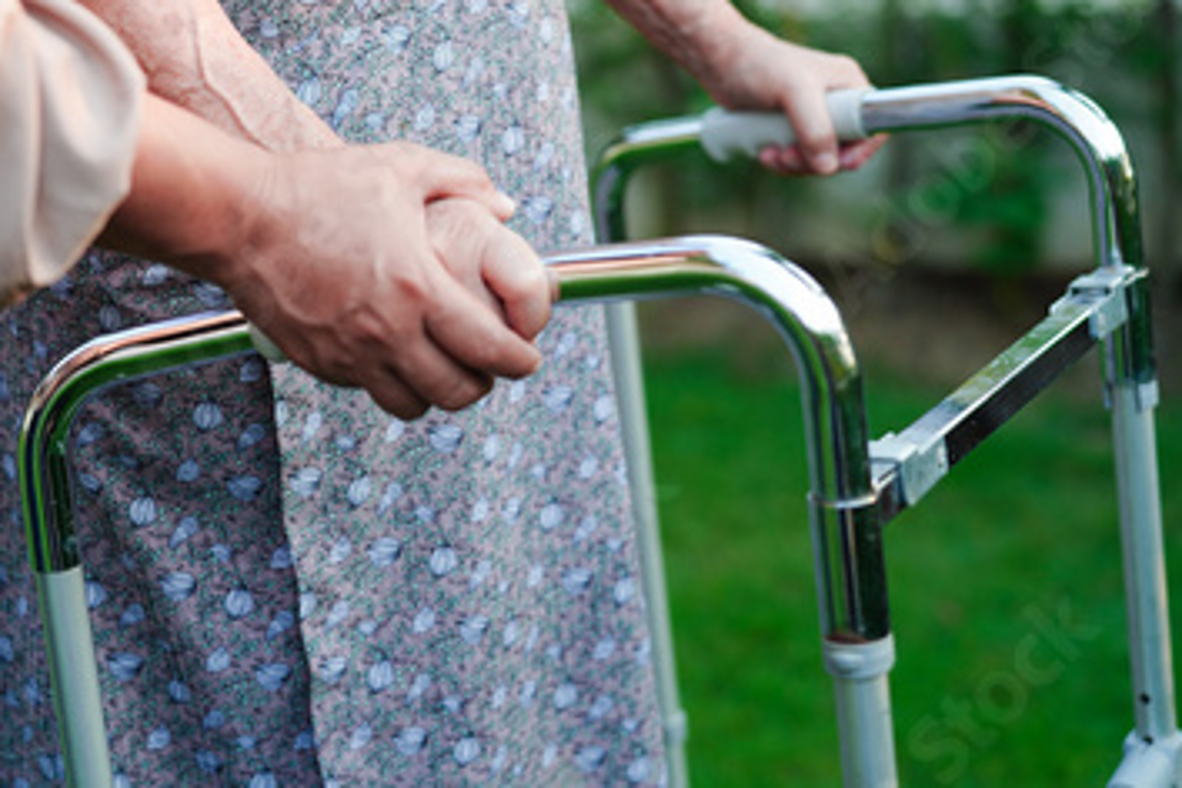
What's the distance to the walker handle at pixel (776, 125) from the camera position?
roughly 1.72m
